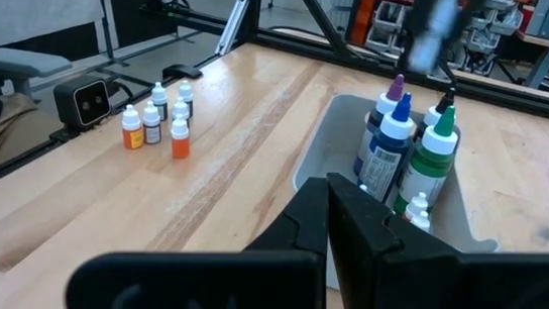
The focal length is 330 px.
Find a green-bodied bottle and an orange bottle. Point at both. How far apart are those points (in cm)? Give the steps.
Green-bodied bottle: pixel (432, 158), depth ≈ 28.6 cm
Orange bottle: pixel (179, 125), depth ≈ 34.1 cm
Offset across the image ≈ 24.3 cm
Depth offset = 34.1 - 28.6 = 5.5 cm
Straight-line distance = sqrt(offset across the image^2 + depth offset^2) = sqrt(24.3^2 + 5.5^2) = 24.9 cm
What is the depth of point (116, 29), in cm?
248.1
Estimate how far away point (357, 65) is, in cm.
68.5
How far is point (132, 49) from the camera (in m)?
2.707
